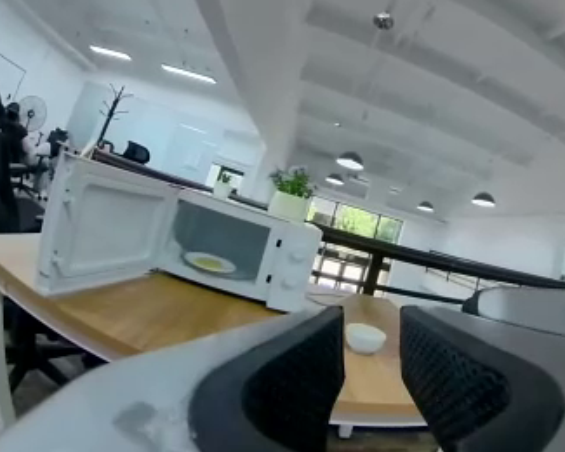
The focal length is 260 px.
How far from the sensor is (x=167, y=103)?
17.303 ft

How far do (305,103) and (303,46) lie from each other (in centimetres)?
163.7

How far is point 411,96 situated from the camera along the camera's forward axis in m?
3.692

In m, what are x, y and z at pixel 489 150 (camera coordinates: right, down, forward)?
(4.033, -1.430, 3.962)

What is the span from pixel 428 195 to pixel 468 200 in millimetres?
1009

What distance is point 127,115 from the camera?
5.076m

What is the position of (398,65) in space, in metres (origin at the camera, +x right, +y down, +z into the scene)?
(1.607, -2.387, 3.143)

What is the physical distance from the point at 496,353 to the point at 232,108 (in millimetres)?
5761

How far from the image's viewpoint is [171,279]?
2.563 ft

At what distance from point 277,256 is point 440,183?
19.270 feet

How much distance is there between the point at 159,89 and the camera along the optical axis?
17.115 feet

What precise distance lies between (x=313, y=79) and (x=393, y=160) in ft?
8.540

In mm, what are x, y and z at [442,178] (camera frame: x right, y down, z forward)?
(3655, -1048, 5233)

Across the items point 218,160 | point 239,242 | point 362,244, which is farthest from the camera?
point 218,160

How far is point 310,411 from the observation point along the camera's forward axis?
8.5cm

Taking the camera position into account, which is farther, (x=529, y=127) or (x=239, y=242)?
(x=529, y=127)

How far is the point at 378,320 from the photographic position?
84.5 cm

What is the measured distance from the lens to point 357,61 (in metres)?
3.425

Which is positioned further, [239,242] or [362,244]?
[362,244]

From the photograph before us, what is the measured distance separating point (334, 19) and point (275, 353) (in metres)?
4.014

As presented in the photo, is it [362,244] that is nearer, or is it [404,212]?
[362,244]

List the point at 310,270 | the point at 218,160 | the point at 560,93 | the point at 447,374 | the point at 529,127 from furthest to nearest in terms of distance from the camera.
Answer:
the point at 218,160
the point at 529,127
the point at 560,93
the point at 310,270
the point at 447,374

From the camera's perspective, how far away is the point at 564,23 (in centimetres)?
112.9
